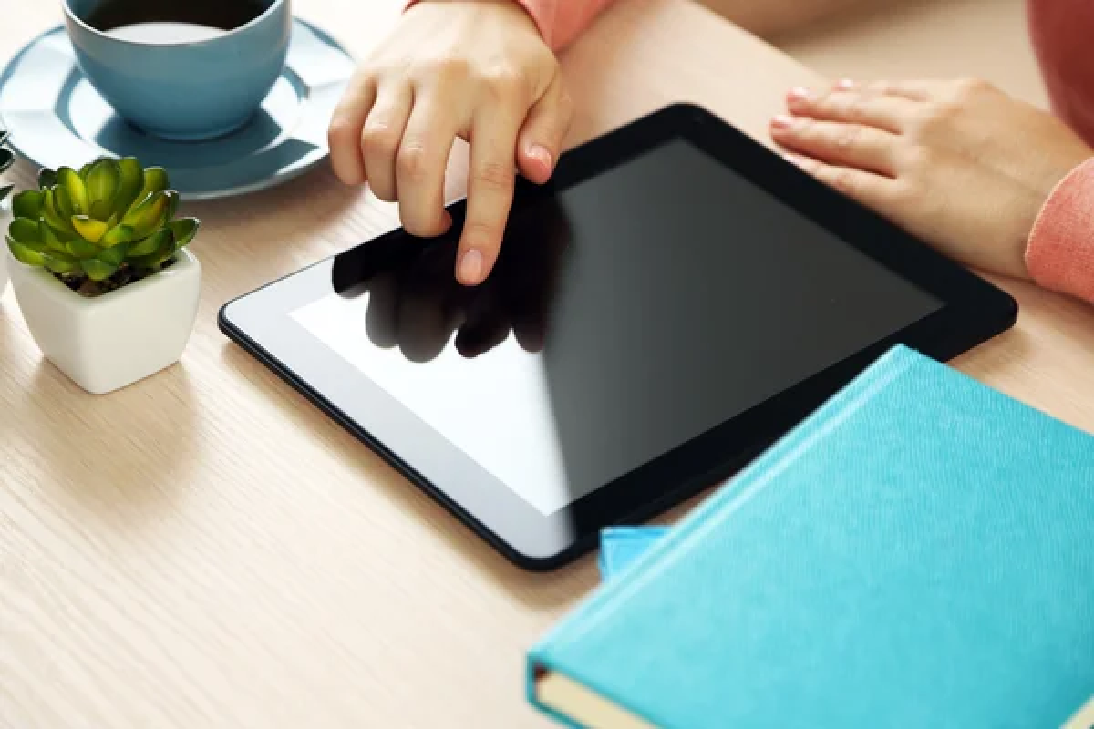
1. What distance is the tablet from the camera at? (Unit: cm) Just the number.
83.4
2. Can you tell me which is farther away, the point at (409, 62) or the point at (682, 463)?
point at (409, 62)
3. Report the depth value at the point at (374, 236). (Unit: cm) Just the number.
89.2
